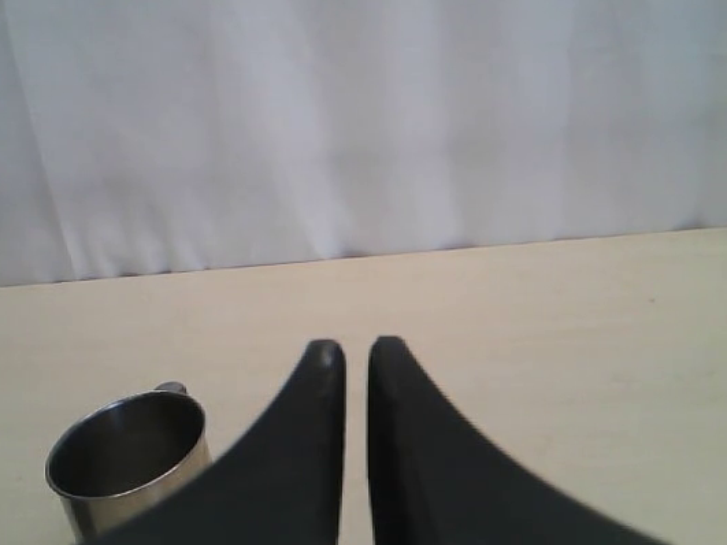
<question>Work out how far the surface at 44,152 is from the camera's viewpoint. Measure in centimetres. Use a full sentence.</question>
<answer>Seen from the camera, the surface at 44,152 lies at a depth of 68.7cm.</answer>
<question>Work out how far the surface at 622,515 is from the camera's viewpoint. Measure in centimetres. Use a full sentence.</question>
<answer>Seen from the camera, the surface at 622,515 lies at a depth of 38.7cm.</answer>
<question>Work out how far the surface at 52,414 is from the camera's viewpoint. Measure in centimetres. Use a full sentence.</question>
<answer>Seen from the camera, the surface at 52,414 lies at a depth of 52.7cm.</answer>
<question>Work out how far the surface at 393,226 is from the camera's viewpoint. Measure in centimetres. Use a full sentence.</question>
<answer>Seen from the camera, the surface at 393,226 lies at a depth of 72.4cm.</answer>
